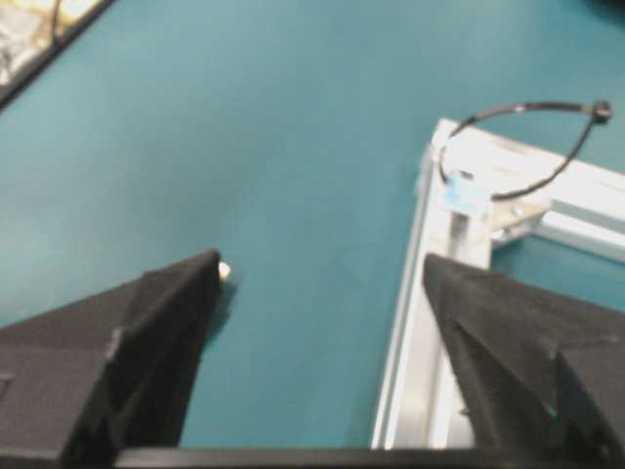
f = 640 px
Could you check which is nearer to the camera, pixel [572, 180] or pixel [26, 351]? -> pixel [26, 351]
How much distance separates the camera from pixel [49, 369]? -> 8.1 cm
Find the distance between pixel [514, 67] and the camera. -> 39.4 cm
depth of pixel [213, 332] -> 25.1 cm
So which is further, pixel [136, 308] or pixel [600, 262]? -> pixel [600, 262]
